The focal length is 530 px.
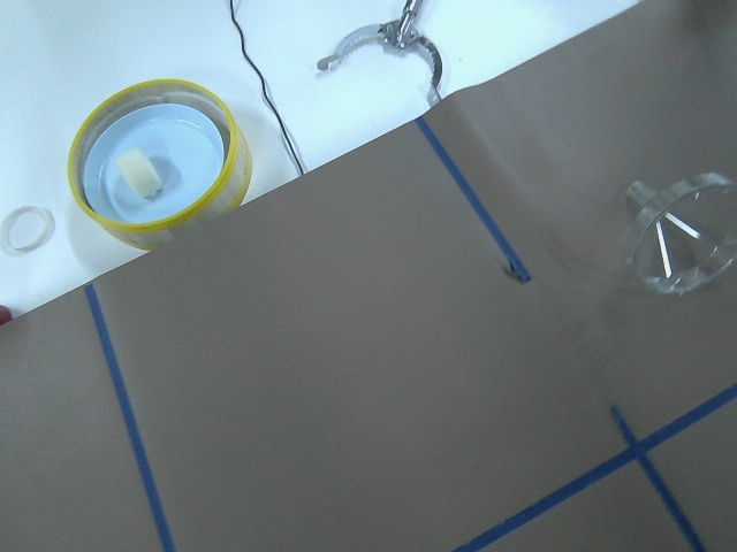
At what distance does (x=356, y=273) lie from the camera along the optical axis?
516mm

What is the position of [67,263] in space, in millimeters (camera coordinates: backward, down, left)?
(-580, -16, 327)

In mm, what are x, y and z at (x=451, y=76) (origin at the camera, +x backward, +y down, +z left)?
(-633, -239, -99)

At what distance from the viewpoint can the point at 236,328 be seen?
509 millimetres

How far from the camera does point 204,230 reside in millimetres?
553

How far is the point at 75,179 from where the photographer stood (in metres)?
0.571

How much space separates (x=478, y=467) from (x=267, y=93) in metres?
0.489

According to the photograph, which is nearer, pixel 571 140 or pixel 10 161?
pixel 571 140

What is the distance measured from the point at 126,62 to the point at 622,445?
2.377 ft

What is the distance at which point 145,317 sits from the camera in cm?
52.1

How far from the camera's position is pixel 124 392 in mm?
497

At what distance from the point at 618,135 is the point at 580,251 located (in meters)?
0.140

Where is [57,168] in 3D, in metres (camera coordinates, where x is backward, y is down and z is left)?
(-0.640, -0.132, 0.374)

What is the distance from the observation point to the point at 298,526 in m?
0.446

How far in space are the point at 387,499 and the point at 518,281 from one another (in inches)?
8.93

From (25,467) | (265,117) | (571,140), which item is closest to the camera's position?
(25,467)

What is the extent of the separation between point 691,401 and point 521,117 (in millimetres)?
317

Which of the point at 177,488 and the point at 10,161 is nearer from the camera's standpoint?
the point at 177,488

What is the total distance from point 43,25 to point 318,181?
496 mm

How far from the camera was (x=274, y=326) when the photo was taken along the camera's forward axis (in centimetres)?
50.6

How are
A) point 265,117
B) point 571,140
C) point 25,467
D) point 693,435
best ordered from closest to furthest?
point 693,435, point 25,467, point 571,140, point 265,117

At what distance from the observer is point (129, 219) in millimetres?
577

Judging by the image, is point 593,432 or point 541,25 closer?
point 593,432
